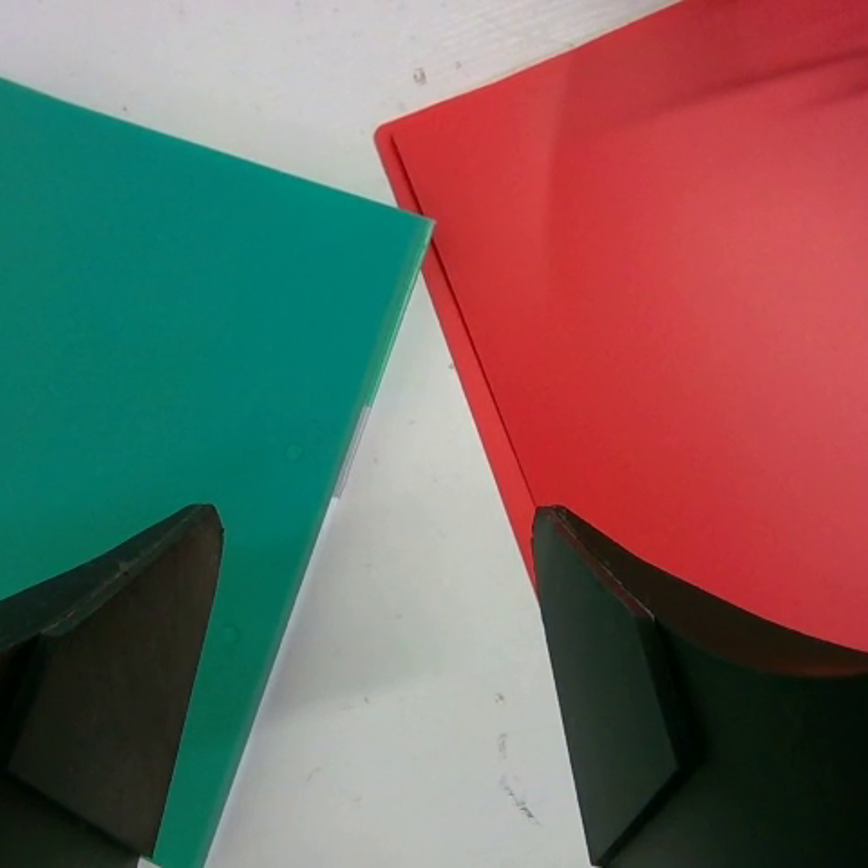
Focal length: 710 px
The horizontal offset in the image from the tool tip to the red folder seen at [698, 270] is 13.4 centimeters to the right.
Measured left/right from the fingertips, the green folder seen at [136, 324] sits 11.2 centimeters to the left.
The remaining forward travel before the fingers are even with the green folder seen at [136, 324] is 15.8 centimeters.
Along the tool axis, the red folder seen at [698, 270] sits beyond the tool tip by 16.7 centimeters.
